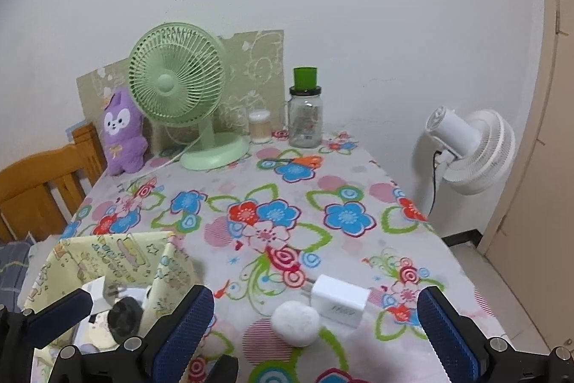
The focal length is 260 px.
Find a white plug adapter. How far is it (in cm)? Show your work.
Position in the image: (338, 300)
Edge pixels: (310, 293), (364, 310)
Size in the image = sqrt((364 - 310)^2 + (310 - 293)^2) = 57 px
Real size ≈ 5.6 cm
Distance = focal length * real size / size in the image = 260 * 5.6 / 57 = 25.5 cm
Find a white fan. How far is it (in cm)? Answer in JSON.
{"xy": [474, 149], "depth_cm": 64.3}
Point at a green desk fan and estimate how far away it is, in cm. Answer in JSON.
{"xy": [176, 77], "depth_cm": 36.6}
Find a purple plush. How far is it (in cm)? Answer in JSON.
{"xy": [123, 133], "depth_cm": 48.9}
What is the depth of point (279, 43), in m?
0.555
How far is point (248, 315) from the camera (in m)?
0.275
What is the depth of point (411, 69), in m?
0.663
